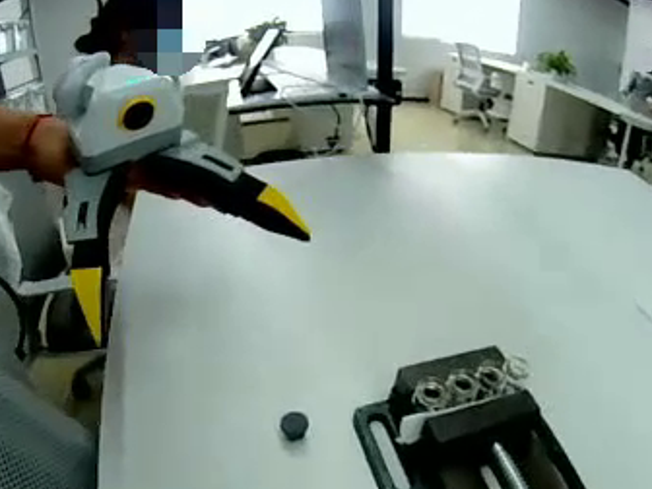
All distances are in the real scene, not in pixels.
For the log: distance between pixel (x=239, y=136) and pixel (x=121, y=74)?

2.61m

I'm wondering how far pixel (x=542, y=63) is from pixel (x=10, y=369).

4.43m

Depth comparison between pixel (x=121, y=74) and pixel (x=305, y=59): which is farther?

pixel (x=305, y=59)

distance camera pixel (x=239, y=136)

2.73m

